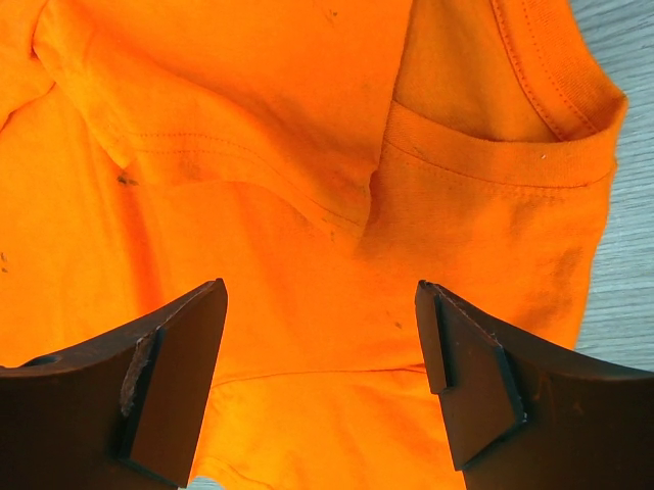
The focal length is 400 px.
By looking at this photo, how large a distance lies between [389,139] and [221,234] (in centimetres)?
9.5

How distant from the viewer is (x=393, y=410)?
204 mm

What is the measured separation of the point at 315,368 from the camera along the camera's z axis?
21.0 centimetres

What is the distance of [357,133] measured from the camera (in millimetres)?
167

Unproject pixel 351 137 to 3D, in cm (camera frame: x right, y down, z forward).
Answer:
(0.9, -4.5, 16.9)

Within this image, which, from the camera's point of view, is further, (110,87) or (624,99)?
(110,87)

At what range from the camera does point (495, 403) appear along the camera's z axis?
0.283 feet

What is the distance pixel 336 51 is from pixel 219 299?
4.23 inches

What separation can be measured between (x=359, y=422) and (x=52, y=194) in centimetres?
21.5

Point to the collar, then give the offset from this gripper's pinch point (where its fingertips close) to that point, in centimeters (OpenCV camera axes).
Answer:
(542,93), offset (8.1, -7.3, -0.5)

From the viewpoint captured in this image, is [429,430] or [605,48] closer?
[605,48]

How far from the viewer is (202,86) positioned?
0.176 meters

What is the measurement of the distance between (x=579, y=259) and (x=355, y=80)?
11.4cm

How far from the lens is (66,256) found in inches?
9.43

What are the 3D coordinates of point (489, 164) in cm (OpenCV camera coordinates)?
(6.2, -3.1, 15.3)

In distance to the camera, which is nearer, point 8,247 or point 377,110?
point 377,110

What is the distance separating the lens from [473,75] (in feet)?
0.493

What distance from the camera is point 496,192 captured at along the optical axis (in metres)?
0.156
